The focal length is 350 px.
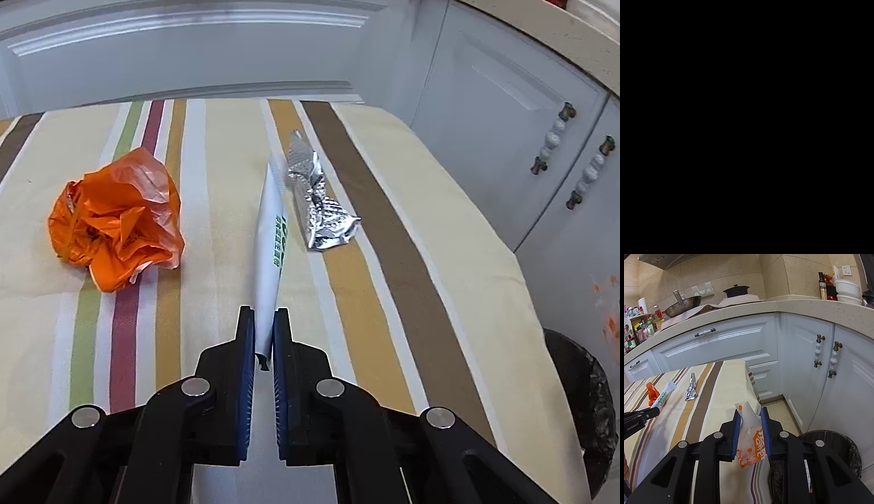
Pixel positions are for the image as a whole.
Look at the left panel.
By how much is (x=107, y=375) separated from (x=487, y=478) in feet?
0.476

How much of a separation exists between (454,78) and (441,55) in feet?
0.180

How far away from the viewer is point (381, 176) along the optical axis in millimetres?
255

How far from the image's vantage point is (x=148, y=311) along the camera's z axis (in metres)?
0.154

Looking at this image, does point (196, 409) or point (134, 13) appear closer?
point (196, 409)

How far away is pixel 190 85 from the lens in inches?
19.94

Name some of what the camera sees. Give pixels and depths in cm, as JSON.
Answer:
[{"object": "crumpled foil wrapper", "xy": [316, 204], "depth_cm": 20.1}, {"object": "crumpled orange plastic bag", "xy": [118, 226], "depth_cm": 12.7}]

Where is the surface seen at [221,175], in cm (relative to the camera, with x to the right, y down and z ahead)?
(-5.9, -5.1, 22.7)

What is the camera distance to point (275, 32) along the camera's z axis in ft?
1.622

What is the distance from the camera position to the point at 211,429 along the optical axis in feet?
0.232

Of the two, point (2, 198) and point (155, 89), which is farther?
point (155, 89)

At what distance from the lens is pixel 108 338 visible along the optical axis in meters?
0.140

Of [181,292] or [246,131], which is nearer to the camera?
[181,292]

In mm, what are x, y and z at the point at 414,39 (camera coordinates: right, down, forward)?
(221, -410, 585)

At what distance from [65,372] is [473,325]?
20.8 centimetres

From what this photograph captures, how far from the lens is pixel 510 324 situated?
7.30 inches

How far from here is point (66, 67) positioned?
0.386 meters

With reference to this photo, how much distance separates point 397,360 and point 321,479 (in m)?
0.067
